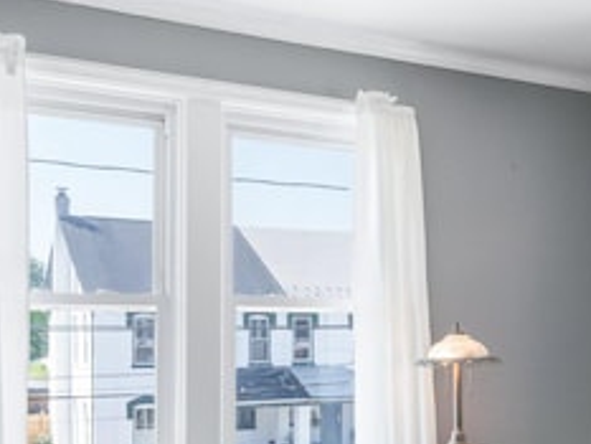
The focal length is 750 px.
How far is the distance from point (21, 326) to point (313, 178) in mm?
1401

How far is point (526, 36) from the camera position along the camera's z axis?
3.42 m

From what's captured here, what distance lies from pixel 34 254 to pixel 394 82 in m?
1.74

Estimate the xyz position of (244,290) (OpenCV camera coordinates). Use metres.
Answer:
(-0.21, 0.30, 3.15)

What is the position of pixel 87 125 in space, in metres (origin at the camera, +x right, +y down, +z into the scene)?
(-0.80, -0.35, 2.99)

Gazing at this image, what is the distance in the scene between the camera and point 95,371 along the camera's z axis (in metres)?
2.85

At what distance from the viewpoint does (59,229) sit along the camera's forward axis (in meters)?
2.87

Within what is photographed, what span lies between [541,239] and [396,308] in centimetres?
103

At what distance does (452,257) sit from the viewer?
3.50 metres

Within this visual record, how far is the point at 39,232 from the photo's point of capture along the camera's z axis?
2838mm

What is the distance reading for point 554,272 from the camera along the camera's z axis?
375cm

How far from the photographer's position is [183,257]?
2.98m

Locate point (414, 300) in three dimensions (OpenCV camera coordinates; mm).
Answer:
(517, 353, 3214)

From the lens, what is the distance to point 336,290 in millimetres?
3318

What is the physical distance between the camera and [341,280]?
11.0ft

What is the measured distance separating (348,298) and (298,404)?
0.52m

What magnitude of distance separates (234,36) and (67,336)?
138 centimetres

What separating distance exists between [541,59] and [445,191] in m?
0.80
